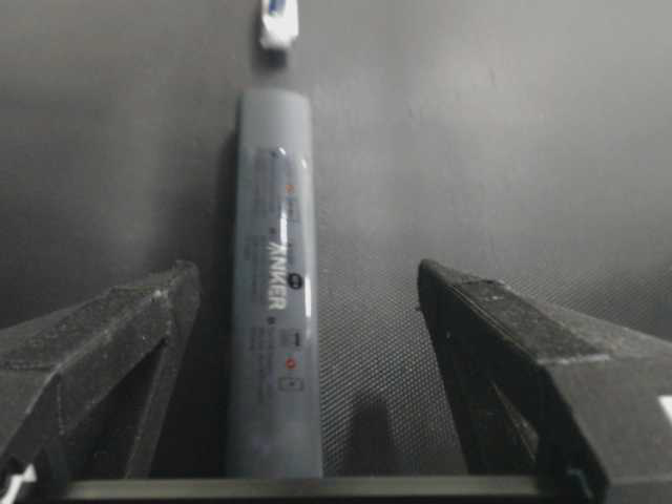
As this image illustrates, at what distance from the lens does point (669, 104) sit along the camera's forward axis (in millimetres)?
261

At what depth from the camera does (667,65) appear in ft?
0.889
